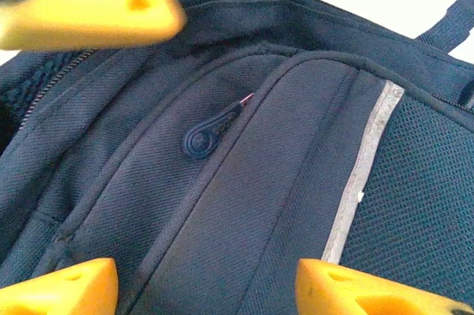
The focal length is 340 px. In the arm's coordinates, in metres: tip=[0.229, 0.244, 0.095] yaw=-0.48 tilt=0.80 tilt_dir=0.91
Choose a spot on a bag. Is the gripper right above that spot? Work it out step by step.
Bag: at (275, 197)
Spot straight below the gripper: (199, 274)
Offset right in the picture ≈ 0.029 m
Offset up in the picture ≈ 0.026 m
Picture right, in the arm's axes = (cos(yaw), sin(yaw)) = (cos(-0.48), sin(-0.48)) = (0.887, -0.462)
Picture up, in the arm's axes = (-sin(yaw), cos(yaw)) = (0.462, 0.887)
Move = offset right × picture right + offset up × picture up = 0.029 × (0.887, -0.462) + 0.026 × (0.462, 0.887) = (0.038, 0.010) m
Goal = tip + move = (0.229, 0.244) + (0.038, 0.010) = (0.267, 0.254) m
Length of the move = √(0.038² + 0.010²) = 0.039 m
Lined up (within 0.02 m)? 0.039 ≥ 0.02, so no
